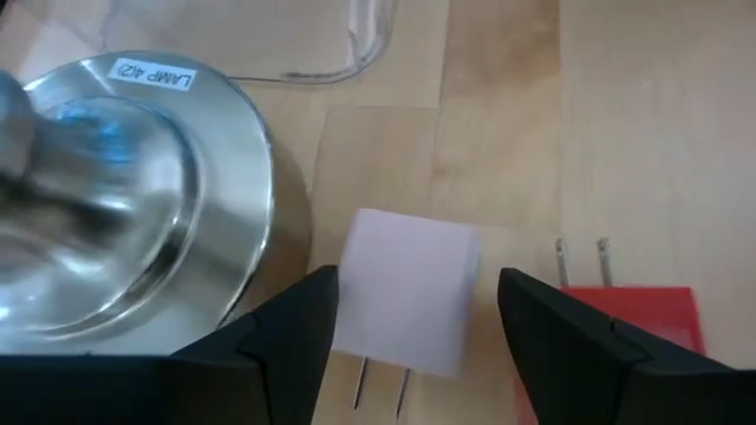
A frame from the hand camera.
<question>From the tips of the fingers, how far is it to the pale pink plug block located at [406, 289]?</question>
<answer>0.3 cm</answer>
